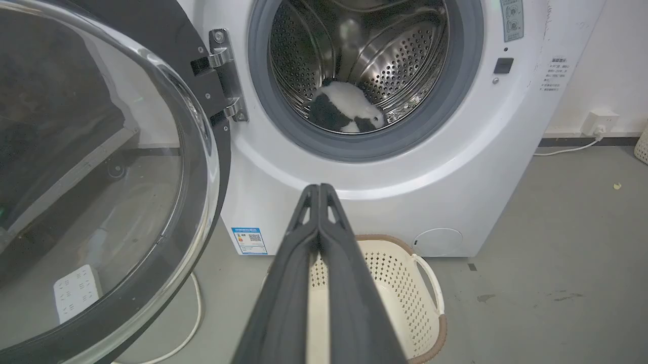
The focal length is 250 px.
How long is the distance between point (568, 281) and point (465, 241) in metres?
0.281

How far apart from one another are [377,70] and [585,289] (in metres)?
0.754

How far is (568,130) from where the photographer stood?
94.0cm

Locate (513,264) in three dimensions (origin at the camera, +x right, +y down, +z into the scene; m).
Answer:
(0.487, 0.225, 0.612)

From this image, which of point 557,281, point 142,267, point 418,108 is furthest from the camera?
point 557,281

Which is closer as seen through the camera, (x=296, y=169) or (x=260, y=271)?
(x=296, y=169)

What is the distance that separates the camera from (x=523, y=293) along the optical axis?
21.77 inches

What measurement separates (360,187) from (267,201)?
0.638ft

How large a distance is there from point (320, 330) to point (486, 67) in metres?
0.561

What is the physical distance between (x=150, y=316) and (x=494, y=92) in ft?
1.756

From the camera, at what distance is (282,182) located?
18.98 inches

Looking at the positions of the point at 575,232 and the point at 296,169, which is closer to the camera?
the point at 296,169

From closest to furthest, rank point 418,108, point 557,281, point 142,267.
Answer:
point 142,267, point 418,108, point 557,281

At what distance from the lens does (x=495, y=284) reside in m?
0.576

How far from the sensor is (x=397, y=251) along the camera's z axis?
516mm

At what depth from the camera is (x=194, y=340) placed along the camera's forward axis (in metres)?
0.522

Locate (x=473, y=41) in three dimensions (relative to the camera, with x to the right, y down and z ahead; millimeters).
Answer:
(205, -185, 327)

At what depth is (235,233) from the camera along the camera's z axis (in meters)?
0.591

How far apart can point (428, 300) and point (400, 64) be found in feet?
1.895

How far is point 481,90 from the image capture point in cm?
37.0

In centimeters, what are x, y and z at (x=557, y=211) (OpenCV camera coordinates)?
(72.7, 10.9, 73.2)

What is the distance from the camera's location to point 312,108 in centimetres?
62.4

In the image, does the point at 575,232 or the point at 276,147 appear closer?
the point at 276,147
